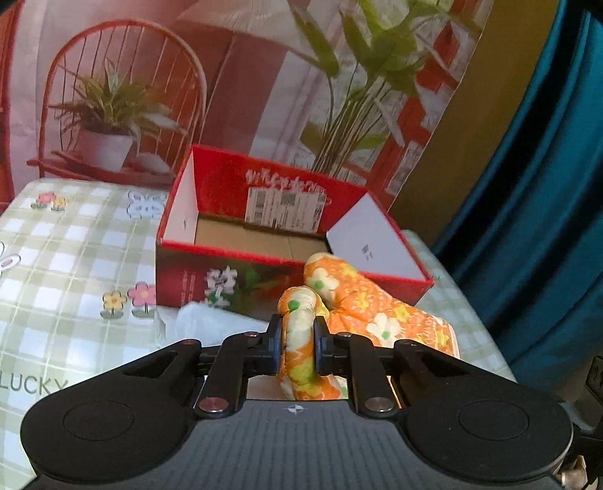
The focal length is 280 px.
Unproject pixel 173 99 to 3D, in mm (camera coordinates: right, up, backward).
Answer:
(-241, 304, -456)

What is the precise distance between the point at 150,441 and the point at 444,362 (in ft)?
0.282

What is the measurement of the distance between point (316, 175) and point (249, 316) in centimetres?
25.7

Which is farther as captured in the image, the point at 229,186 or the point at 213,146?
the point at 213,146

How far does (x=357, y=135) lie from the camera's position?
0.568 metres

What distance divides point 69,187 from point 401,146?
2.326 feet

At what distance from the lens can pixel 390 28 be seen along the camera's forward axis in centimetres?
40.9

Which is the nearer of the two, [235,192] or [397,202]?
[235,192]

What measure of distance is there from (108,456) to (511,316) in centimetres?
70.4

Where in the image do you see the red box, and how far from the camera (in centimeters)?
[264, 211], 45.8 centimeters

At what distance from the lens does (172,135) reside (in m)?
0.504

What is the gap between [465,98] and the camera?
0.544 metres

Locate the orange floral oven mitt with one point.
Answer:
(362, 302)

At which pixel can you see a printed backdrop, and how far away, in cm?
(151,75), 41.2 cm

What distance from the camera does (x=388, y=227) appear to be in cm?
40.6

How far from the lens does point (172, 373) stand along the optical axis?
0.071 metres

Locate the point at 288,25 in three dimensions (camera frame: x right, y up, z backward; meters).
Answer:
(-0.013, 0.424, -0.396)

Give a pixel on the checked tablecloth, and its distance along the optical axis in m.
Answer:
(68,241), 0.306 m

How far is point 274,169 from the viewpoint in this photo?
1.368 ft

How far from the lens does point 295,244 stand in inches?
19.14

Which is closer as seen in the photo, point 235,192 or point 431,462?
point 431,462
